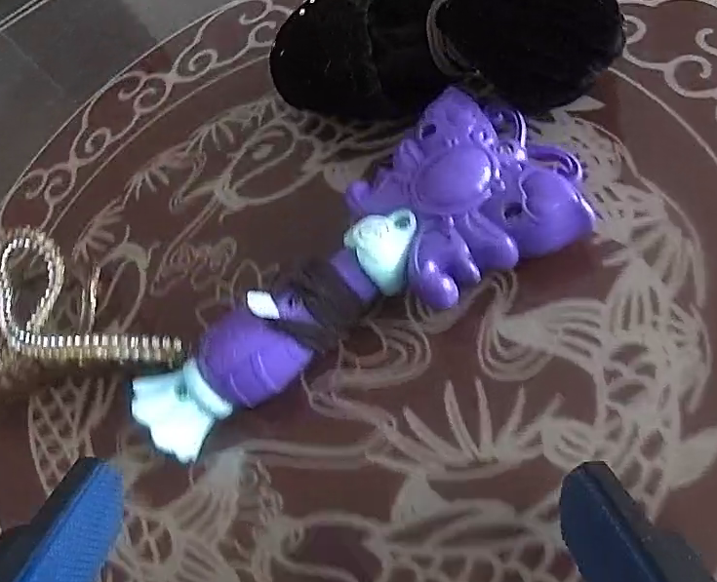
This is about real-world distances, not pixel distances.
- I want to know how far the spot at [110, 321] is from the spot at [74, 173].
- That's roughly 7.8 cm.
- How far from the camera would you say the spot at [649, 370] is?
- That's 11.4 cm.
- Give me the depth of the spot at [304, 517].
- It's roughly 12.8 cm from the lens.
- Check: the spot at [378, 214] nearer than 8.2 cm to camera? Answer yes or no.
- no
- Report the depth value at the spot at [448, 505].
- Around 11.8 cm.
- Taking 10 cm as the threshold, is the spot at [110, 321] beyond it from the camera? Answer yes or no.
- yes
